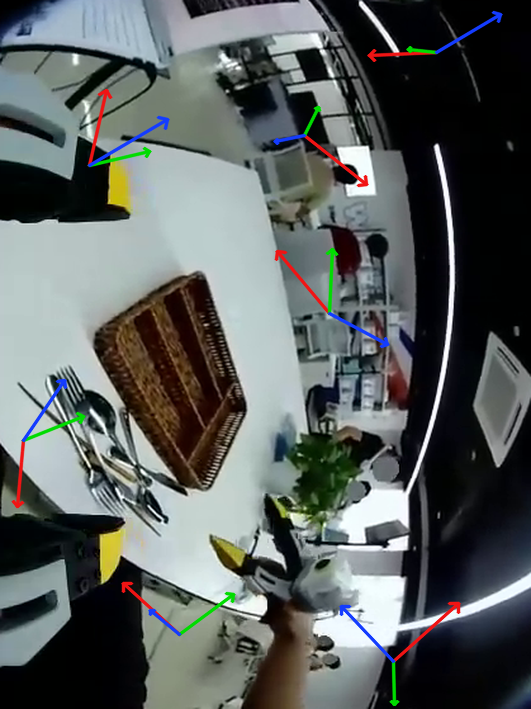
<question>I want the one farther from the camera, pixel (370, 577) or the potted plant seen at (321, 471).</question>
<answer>pixel (370, 577)</answer>
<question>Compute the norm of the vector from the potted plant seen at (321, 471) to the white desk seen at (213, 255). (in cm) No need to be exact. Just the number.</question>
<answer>74</answer>
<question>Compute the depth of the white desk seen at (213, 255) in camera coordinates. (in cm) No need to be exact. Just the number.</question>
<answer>61</answer>
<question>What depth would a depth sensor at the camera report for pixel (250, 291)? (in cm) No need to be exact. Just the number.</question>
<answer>83</answer>
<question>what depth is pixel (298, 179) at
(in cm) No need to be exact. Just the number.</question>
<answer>177</answer>
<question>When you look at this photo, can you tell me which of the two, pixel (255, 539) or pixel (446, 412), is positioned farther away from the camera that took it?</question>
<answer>pixel (446, 412)</answer>
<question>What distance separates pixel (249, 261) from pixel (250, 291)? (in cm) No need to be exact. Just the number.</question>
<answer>10</answer>
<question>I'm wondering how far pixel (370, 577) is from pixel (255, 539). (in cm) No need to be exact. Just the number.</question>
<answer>469</answer>
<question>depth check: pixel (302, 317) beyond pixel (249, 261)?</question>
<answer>yes</answer>
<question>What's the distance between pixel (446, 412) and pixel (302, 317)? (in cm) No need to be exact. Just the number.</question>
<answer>297</answer>
